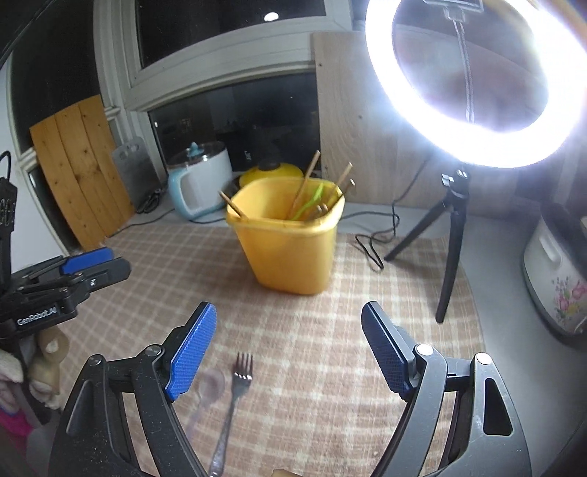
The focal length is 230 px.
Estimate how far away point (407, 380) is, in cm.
6.1
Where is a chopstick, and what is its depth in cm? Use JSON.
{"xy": [233, 206], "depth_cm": 28.3}
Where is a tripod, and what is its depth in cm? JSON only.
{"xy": [455, 199], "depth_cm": 22.1}
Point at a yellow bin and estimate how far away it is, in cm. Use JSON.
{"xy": [290, 255], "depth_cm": 28.0}
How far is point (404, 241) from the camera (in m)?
0.328
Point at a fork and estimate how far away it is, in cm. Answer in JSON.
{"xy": [243, 366], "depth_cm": 25.8}
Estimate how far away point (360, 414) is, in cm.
19.6
